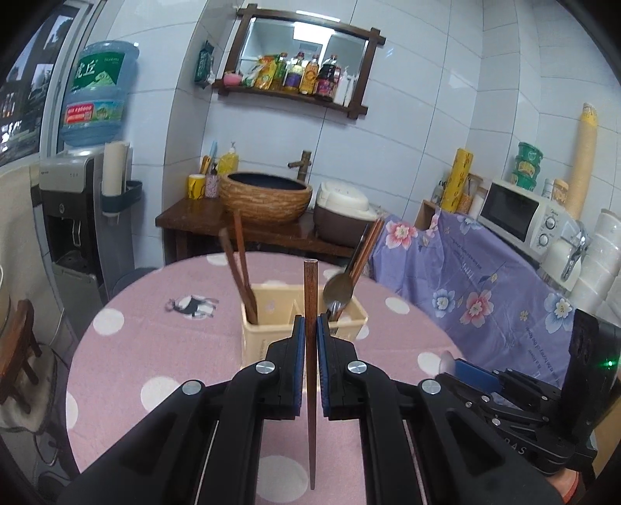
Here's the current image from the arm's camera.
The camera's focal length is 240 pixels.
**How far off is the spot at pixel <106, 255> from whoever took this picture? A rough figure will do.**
635 mm

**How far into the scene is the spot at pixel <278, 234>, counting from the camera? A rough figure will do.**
832 mm

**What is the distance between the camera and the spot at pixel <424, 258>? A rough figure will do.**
899 mm

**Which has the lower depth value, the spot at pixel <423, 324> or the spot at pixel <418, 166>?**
the spot at pixel <423, 324>

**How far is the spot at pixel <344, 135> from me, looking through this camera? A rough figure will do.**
1096 mm

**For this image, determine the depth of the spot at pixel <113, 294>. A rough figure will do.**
678 mm

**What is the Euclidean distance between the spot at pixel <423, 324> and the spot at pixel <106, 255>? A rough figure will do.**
1059 mm

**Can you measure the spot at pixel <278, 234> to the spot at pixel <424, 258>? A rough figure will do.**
591 mm

